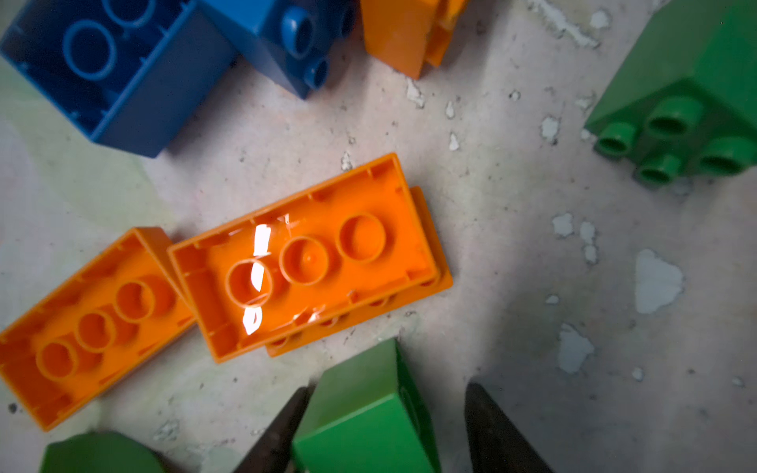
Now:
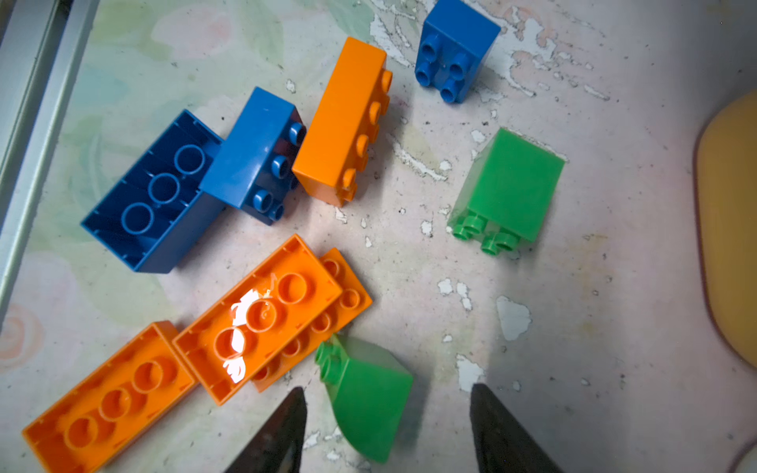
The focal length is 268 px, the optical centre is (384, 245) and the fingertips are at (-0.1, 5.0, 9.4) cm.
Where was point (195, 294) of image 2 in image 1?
[196, 195]
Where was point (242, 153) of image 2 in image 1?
out of view
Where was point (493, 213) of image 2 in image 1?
[738, 91]
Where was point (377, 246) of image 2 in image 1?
[467, 150]
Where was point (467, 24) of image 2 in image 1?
out of view
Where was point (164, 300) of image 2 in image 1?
[154, 199]
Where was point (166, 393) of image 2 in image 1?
[162, 326]
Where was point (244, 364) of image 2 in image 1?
[261, 313]
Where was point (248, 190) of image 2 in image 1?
[272, 4]
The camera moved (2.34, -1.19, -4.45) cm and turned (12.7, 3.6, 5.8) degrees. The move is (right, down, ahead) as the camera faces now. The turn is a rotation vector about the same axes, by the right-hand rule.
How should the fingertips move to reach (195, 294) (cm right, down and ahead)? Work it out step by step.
Match in image 1: (196, 195)
Lens distortion: small
Corrected for the turn = (196, 195) rotated by (-12.7, -3.6, -5.8) degrees = (170, 275)
Disparity in x = 170 - 195 = -25 px
Pixels from centre = 170 - 384 = -214 px
Depth = (focal length * move right - pixels from centre * move ahead) / disparity = (268 * 2.34 - (-214) * (-4.45)) / (-25) = (627.12 - 952.3) / (-25) = -325.18 / (-25) = 13.0 cm
Right of the camera: about -9.2 cm
Down from the camera: about 2.2 cm
From the fingertips = (right, down, depth) - fingertips = (-9.2, 2.2, 13.0) - (-0.1, 5.0, 9.4) = (-9.1, -2.8, 3.6) cm
Would closing now pinch that exact spot? no
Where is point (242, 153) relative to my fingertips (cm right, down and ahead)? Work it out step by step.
Match in image 1: out of view, so can't triangulate
Depth: about 11.1 cm
Right of the camera: about -5.9 cm
Down from the camera: about -3.6 cm
From the fingertips = (right, down, depth) - fingertips = (-5.9, -3.6, 11.1) - (-0.1, 5.0, 9.4) = (-5.8, -8.6, 1.7) cm
Would closing now pinch that exact spot? no
